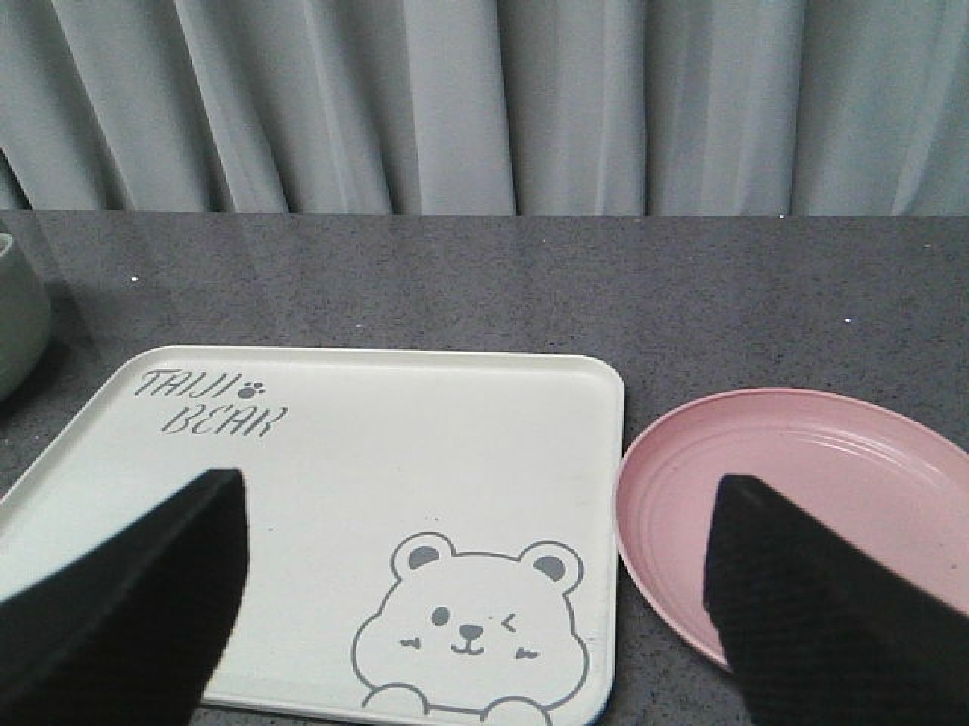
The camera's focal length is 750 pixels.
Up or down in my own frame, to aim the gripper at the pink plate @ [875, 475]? down
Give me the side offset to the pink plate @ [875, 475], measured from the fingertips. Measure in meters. right 0.222
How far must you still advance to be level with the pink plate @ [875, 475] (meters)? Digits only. 0.264
